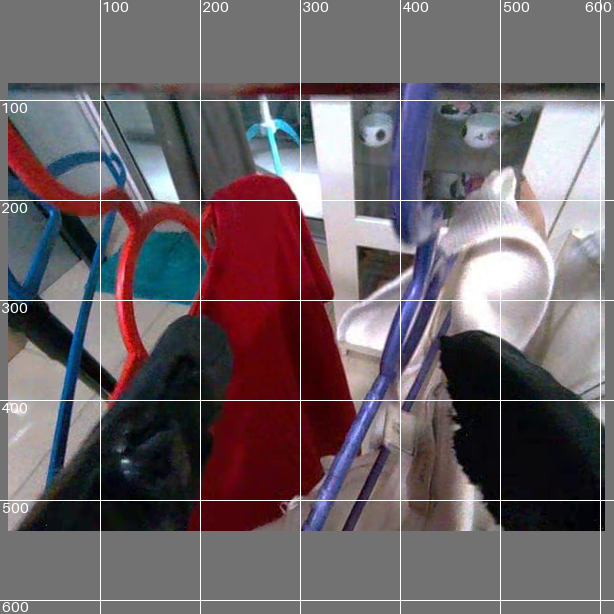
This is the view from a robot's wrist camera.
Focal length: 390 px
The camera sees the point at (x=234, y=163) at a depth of 987 mm.
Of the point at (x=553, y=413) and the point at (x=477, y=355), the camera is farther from the point at (x=477, y=355).
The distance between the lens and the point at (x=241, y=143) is 971 mm.
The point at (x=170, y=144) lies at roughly 991 mm from the camera.
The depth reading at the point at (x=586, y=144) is 472 mm.
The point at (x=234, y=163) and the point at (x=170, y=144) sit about 179 mm from each other.
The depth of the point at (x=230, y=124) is 929 mm.
